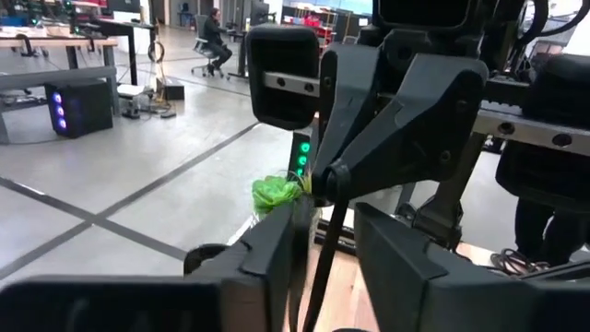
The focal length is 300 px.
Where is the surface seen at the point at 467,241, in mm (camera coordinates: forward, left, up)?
(2288, -1320, -561)

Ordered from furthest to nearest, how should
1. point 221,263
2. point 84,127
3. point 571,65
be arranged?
point 84,127, point 571,65, point 221,263

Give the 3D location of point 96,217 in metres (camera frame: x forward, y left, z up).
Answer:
(1.970, 1.336, -0.325)

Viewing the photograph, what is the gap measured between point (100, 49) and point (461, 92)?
427.1 centimetres

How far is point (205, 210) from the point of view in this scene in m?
2.206

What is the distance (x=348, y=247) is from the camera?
67.0 cm

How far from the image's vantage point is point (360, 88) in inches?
5.19

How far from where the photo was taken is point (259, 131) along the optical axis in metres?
3.891

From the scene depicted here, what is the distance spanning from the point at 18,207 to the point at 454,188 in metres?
2.544

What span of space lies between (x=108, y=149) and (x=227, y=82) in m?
3.398

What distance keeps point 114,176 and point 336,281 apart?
2441 millimetres

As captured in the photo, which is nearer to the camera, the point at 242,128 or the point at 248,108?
the point at 242,128

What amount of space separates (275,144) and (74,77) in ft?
7.222

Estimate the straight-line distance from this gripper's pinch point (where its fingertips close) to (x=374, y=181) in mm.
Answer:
25

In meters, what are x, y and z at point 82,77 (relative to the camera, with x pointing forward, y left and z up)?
(3.118, 2.263, 0.965)

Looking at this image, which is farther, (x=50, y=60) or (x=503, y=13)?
(x=50, y=60)

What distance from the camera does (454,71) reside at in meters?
0.121

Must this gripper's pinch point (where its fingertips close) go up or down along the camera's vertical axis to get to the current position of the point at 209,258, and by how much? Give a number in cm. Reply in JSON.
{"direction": "down", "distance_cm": 15.0}

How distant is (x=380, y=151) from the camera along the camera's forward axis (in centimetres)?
11.0

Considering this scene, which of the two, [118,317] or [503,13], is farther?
[503,13]

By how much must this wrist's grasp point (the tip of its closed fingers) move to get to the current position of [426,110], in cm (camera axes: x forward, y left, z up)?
(1.0, -4.2, 4.2)

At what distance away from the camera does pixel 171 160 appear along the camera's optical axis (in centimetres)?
284.5

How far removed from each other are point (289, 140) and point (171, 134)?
1.383 metres

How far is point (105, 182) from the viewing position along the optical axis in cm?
235.5

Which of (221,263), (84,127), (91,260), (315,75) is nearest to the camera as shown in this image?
(221,263)

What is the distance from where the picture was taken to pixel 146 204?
2.170m

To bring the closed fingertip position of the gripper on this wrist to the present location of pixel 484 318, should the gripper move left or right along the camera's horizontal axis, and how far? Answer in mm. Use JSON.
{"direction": "right", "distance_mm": 17}
